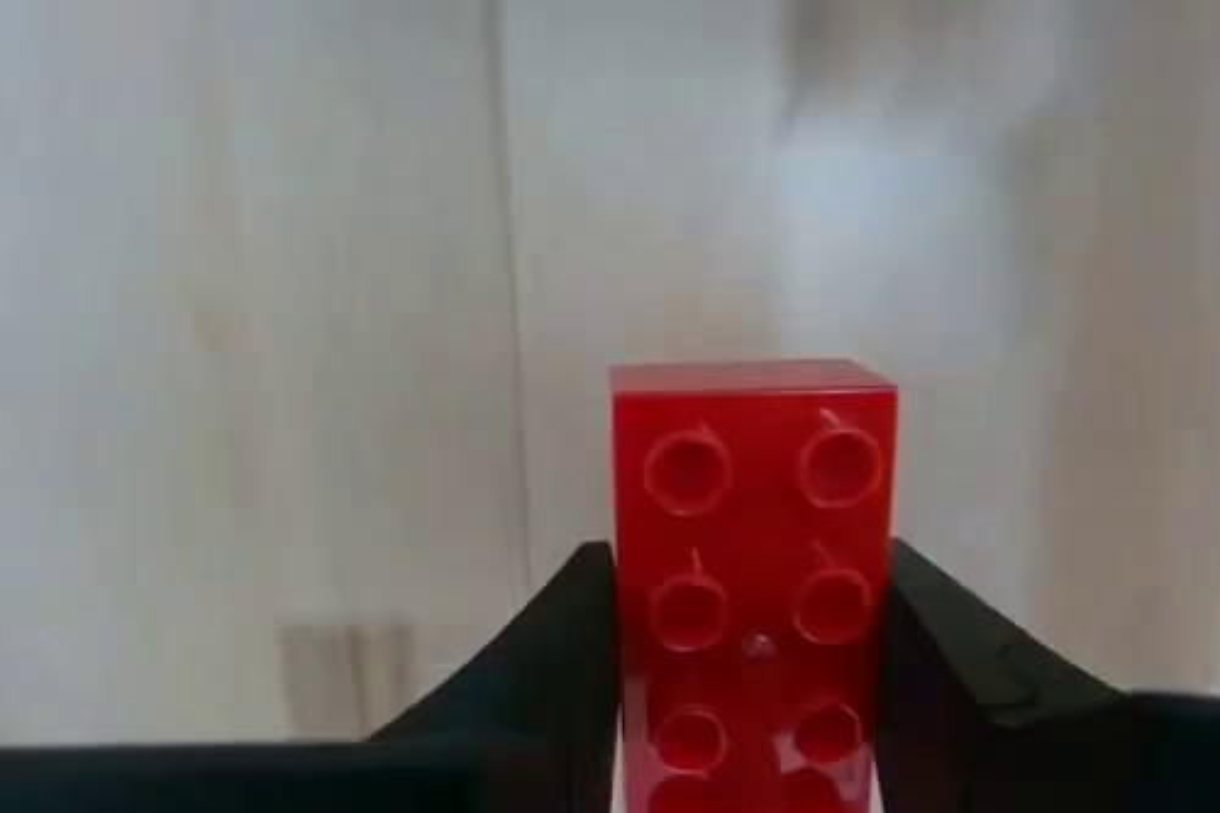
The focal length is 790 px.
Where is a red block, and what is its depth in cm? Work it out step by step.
Location: (752, 440)
Endpoints: (620, 622), (876, 615)
Span in the image = √((876 − 620)² + (622 − 615)²) = 256 px
Physical span ≈ 2.8 cm
Depth = focal length × physical span ÷ span in the image = 790 × 2.8 ÷ 256 = 8.6 cm
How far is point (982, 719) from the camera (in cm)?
6.1
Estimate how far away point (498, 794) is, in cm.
4.7
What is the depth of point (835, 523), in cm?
8.5
